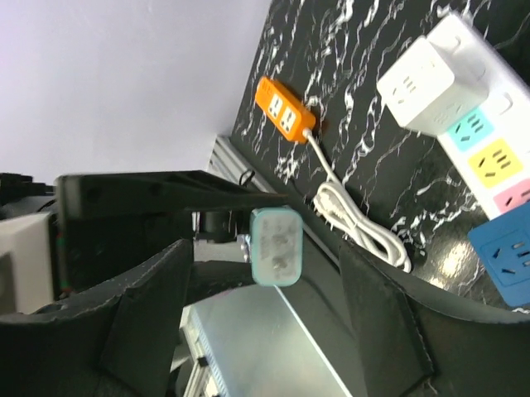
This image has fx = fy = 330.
The depth of the plug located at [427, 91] relative to the orange socket block located at [284, 109], from the camera's perspective: closer.
direction to move the orange socket block located at [284, 109] to reach the plug, left or right: right
